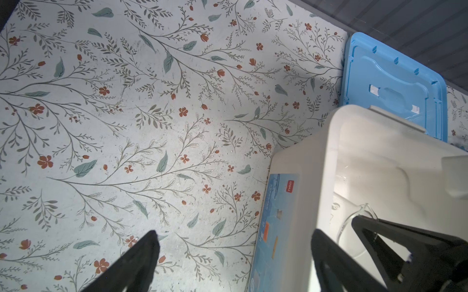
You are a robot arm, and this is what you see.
* **L/R of the large white plastic tub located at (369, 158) w.r.t. gripper:** right
* **the large white plastic tub forward offset from the fingertips along the tool axis:** 163 mm
